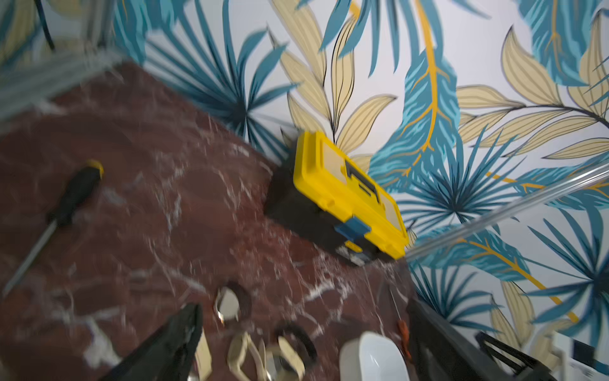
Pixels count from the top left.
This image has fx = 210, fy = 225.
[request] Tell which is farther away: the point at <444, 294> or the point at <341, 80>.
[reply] point at <444, 294>
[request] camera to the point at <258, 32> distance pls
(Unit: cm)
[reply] 45.1
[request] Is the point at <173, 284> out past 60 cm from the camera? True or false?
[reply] false
